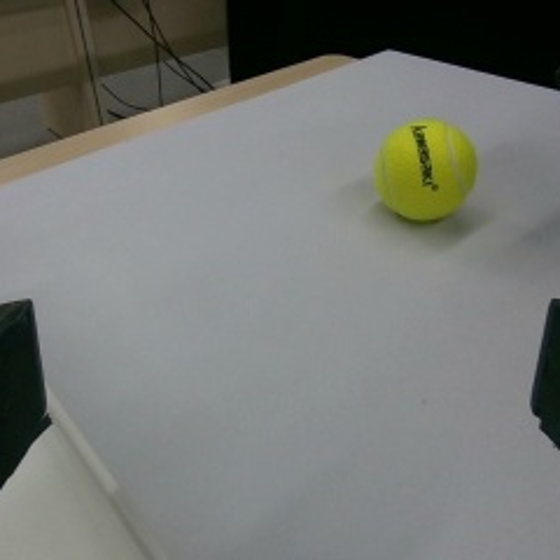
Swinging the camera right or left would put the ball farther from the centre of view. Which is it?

left

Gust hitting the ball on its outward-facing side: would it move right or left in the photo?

left

